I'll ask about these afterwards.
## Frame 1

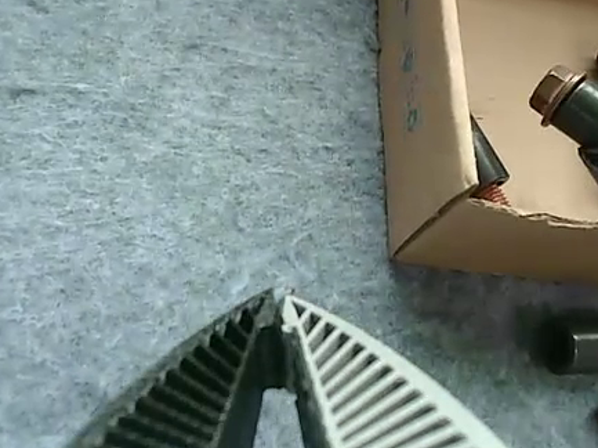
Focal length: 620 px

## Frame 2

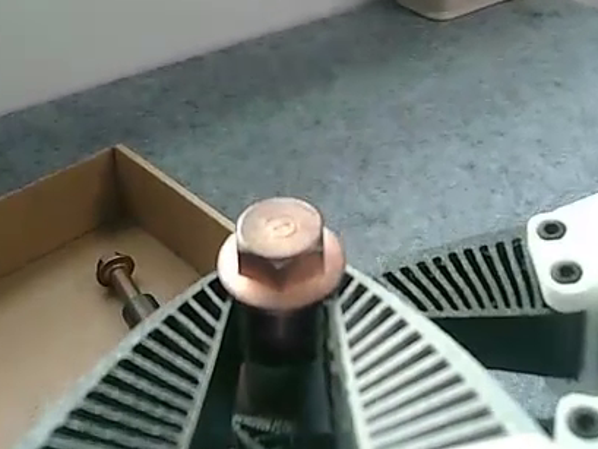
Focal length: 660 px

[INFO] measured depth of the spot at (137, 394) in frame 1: 9.9 centimetres
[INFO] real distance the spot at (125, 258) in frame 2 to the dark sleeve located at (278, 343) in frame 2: 25.4 centimetres
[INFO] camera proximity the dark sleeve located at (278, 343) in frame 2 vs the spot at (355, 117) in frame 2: the dark sleeve located at (278, 343) in frame 2
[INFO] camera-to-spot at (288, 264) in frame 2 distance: 11.1 centimetres
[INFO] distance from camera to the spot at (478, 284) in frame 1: 20.6 centimetres
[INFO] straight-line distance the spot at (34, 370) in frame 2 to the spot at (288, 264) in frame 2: 25.3 centimetres
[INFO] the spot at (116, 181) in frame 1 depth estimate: 19.0 centimetres
